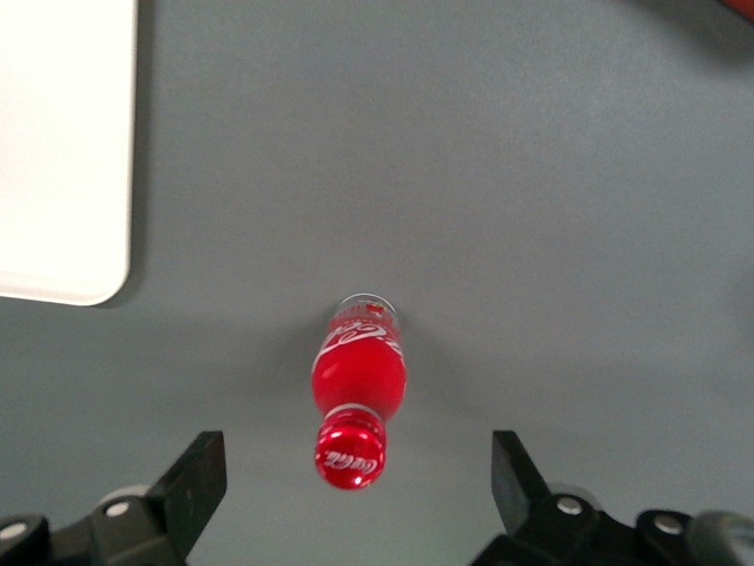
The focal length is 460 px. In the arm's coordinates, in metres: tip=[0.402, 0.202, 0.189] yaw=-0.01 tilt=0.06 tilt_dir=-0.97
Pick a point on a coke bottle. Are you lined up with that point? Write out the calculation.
Coke bottle: pixel (357, 399)
Going straight down, the gripper lands at: (358, 368)
Gap right in the picture ≈ -0.001 m
Gap up in the picture ≈ -0.010 m
Picture right, in the arm's axes = (cos(yaw), sin(yaw)) = (cos(-0.01), sin(-0.01)) = (1.000, -0.010)
Picture up, in the arm's axes = (-sin(yaw), cos(yaw)) = (0.010, 1.000)
Move = gap right × picture right + gap up × picture up = -0.001 × (1.000, -0.010) + (-0.010) × (0.010, 1.000) = (-0.001, -0.010) m
Target = tip + move = (0.402, 0.202) + (-0.001, -0.010) = (0.401, 0.192) m
Distance to move = √((-0.001)² + (-0.010)²) = 0.010 m
Lined up (within 0.02 m)? 0.010 < 0.02, so yes
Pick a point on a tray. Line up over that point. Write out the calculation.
Tray: pixel (59, 153)
Going straight down, the gripper lands at: (358, 368)
Gap right in the picture ≈ -0.215 m
Gap up in the picture ≈ 0.119 m
Picture right, in the arm's axes = (cos(yaw), sin(yaw)) = (cos(-0.01), sin(-0.01)) = (1.000, -0.010)
Picture up, in the arm's axes = (-sin(yaw), cos(yaw)) = (0.010, 1.000)
Move = gap right × picture right + gap up × picture up = -0.215 × (1.000, -0.010) + 0.119 × (0.010, 1.000) = (-0.214, 0.121) m
Target = tip + move = (0.402, 0.202) + (-0.214, 0.121) = (0.188, 0.323) m
Distance to move = √((-0.214)² + 0.121²) = 0.246 m
Lined up already (within 0.02 m)? 0.246 ≥ 0.02, so no
